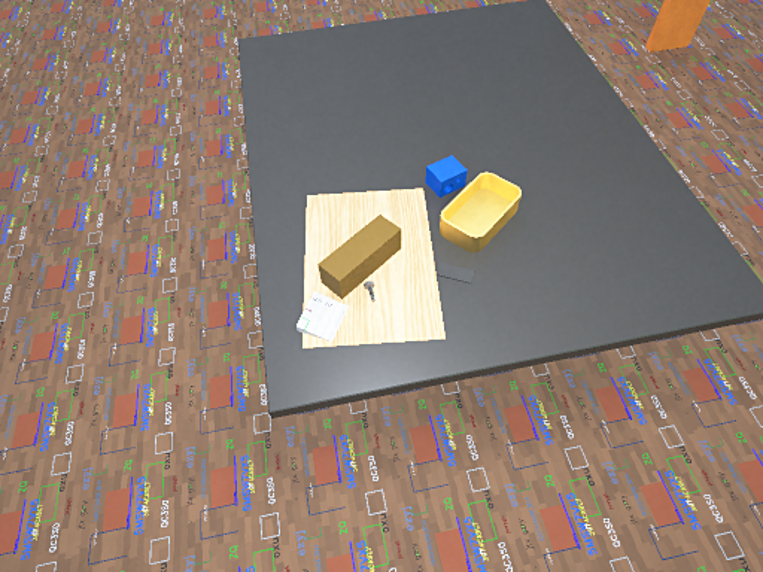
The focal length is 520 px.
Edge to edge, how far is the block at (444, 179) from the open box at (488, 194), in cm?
approx. 2.6 cm
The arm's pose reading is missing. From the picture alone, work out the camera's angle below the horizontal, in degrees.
approx. 55 deg
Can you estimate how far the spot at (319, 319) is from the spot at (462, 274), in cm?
approx. 27.4 cm
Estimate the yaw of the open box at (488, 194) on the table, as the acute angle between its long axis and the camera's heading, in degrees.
approx. 42 deg
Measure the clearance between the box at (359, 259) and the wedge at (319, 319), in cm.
approx. 0.9 cm
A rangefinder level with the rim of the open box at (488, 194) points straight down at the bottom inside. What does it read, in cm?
approx. 4.0 cm
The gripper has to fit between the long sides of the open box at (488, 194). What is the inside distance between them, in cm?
approx. 8.7 cm
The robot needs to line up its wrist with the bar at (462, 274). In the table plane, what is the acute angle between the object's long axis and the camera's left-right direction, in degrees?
approx. 18 deg
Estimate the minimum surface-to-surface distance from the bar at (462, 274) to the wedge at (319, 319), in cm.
approx. 17.4 cm
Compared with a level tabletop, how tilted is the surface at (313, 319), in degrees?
approx. 16 deg
